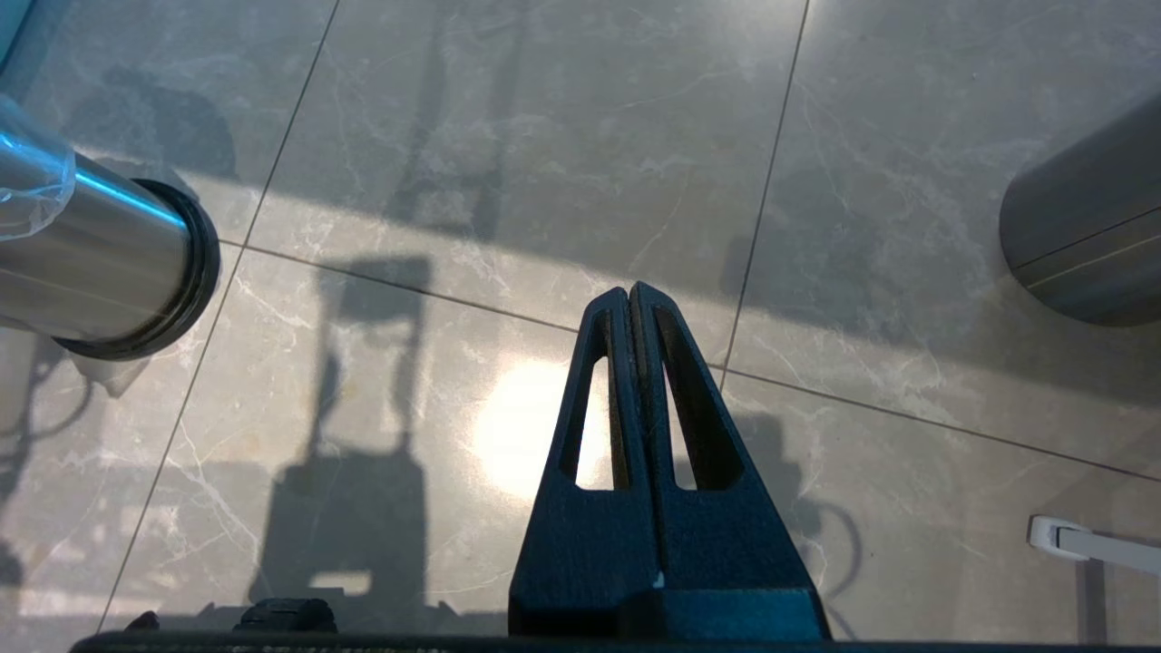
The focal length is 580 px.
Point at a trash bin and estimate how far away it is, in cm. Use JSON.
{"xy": [100, 263], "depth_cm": 56.6}
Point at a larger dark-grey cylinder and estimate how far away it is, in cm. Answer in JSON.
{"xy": [1087, 226], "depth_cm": 55.7}
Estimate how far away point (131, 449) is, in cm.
67.2
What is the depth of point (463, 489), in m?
0.65
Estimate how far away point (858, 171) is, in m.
0.68
